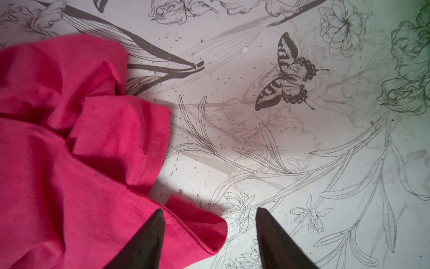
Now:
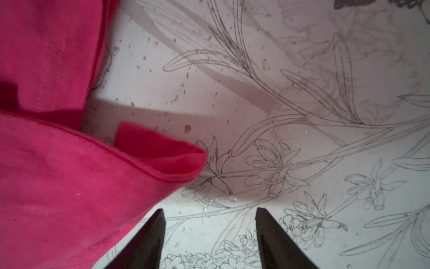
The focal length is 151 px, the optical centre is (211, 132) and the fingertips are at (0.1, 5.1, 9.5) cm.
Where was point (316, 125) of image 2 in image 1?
[261, 178]
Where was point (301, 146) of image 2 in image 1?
[255, 193]
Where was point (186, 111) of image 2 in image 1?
[179, 180]
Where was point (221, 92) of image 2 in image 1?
[198, 166]
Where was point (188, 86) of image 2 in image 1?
[178, 165]
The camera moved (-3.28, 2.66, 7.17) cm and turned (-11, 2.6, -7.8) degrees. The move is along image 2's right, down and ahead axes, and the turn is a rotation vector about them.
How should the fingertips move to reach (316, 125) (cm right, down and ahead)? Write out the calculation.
In image 1: (261, 178)
Lens distortion: small
Corrected for the turn = (261, 178) rotated by (11, -2.6, 7.8) degrees = (247, 153)
Shift in x = 247 − 316 = -69 px
Pixels from centre = 247 − 211 = 36 px
Depth = (focal length × move right − pixels from centre × move ahead) / shift = (151 × (-3.28) − 36 × 7.17) / (-69) = (-495.28 − 258.12) / (-69) = -753.4 / (-69) = 10.9 cm
Right of the camera = (x − centre x) × depth / focal length = (316 − 211) × 10.9 / 151 = 7.6 cm
Down from the camera = (y − centre y) × depth / focal length = (125 − 132) × 10.9 / 151 = -0.5 cm
From the fingertips = (right, down, depth) − fingertips = (7.6, -0.5, 10.9) − (0.1, 5.1, 9.5) = (7.5, -5.6, 1.4) cm
If I closed now, would that point be between the fingertips? no
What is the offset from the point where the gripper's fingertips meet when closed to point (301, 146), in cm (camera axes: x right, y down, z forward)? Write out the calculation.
In image 1: (255, 193)
Lens distortion: small
Corrected for the turn = (255, 193) rotated by (11, -2.6, 7.8) degrees = (239, 165)
Shift in x = 239 − 301 = -62 px
Pixels from centre = 239 − 211 = 28 px
Depth = (focal length × move right − pixels from centre × move ahead) / shift = (151 × (-3.28) − 28 × 7.17) / (-62) = (-495.28 − 200.76) / (-62) = -696.04 / (-62) = 11.2 cm
Right of the camera = (x − centre x) × depth / focal length = (301 − 211) × 11.2 / 151 = 6.7 cm
Down from the camera = (y − centre y) × depth / focal length = (146 − 132) × 11.2 / 151 = 1.0 cm
From the fingertips = (right, down, depth) − fingertips = (6.7, 1.0, 11.2) − (0.1, 5.1, 9.5) = (6.6, -4.1, 1.7) cm
If I closed now, would that point be between the fingertips? no
